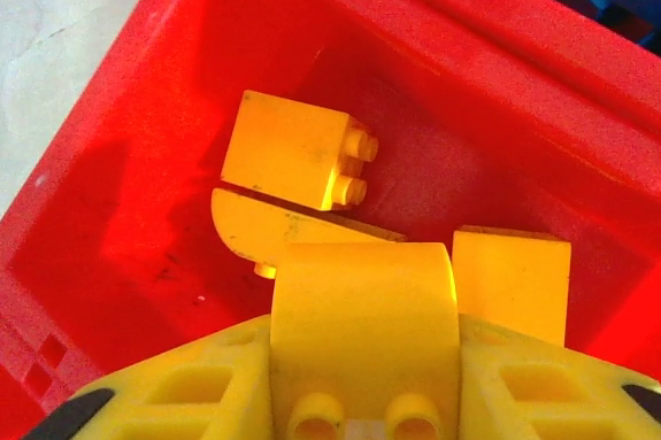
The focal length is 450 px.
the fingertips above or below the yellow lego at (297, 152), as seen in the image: below
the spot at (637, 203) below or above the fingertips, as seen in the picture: above
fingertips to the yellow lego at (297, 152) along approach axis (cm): 6.3
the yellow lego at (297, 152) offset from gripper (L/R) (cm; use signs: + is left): +2.1
